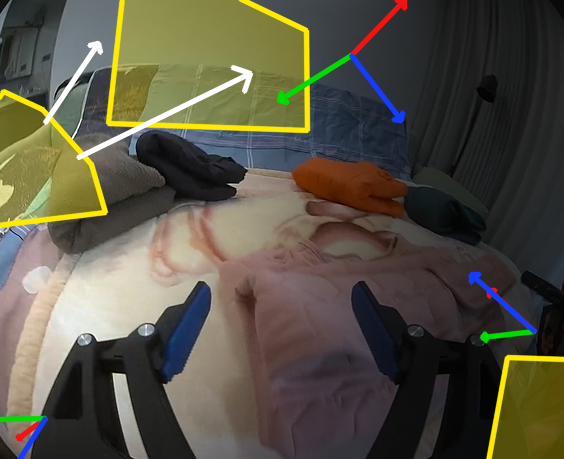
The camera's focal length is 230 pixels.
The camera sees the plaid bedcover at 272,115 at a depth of 41 inches.
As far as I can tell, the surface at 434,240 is 21 inches from the camera.
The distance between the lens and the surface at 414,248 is 17 inches.
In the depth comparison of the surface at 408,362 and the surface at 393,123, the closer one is the surface at 408,362.
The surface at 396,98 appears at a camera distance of 53 inches.
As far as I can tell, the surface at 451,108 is 44 inches from the camera.
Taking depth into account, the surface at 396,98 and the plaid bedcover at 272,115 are 39 inches apart.
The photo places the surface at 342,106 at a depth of 45 inches.
